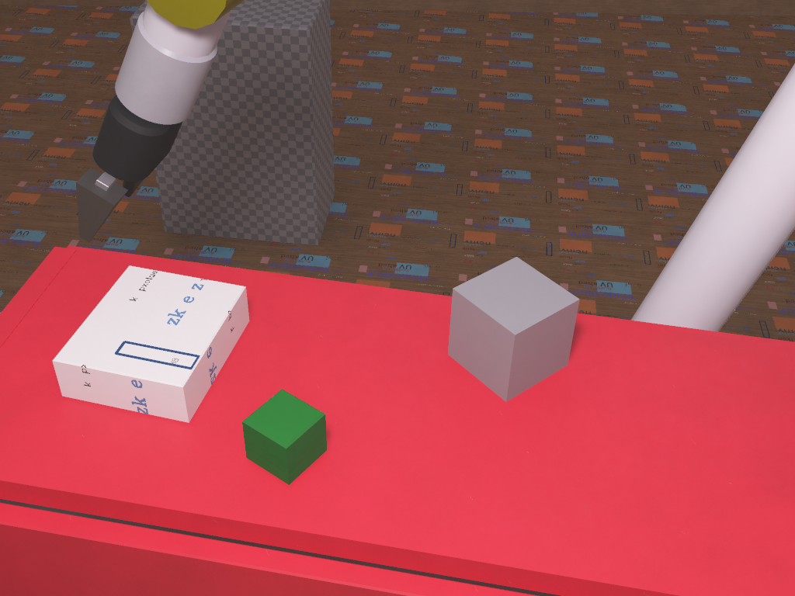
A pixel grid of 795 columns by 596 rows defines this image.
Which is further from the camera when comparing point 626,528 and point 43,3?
point 43,3

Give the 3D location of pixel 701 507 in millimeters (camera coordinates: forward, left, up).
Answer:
(448, -145, -100)

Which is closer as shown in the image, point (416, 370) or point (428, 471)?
point (428, 471)

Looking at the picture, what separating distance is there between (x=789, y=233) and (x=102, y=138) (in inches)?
21.17

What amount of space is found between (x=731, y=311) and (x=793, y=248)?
6.547 ft

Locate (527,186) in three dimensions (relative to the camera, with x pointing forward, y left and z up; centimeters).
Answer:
(271.6, -37.7, 32.3)

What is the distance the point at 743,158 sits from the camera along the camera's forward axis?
617 millimetres

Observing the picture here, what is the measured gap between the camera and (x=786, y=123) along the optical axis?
1.910 feet

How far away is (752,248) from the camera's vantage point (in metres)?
0.63

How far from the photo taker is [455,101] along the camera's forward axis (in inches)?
123.02

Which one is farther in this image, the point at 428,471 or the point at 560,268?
the point at 560,268

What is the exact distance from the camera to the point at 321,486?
45.3 cm

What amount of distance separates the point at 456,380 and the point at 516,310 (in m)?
0.06

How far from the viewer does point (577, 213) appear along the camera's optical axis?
8.575 ft

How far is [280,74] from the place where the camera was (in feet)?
7.10

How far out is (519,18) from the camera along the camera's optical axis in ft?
12.10

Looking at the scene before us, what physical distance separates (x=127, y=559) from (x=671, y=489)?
0.872 ft

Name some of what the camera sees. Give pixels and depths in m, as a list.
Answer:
- box (154, 343): 0.491 m
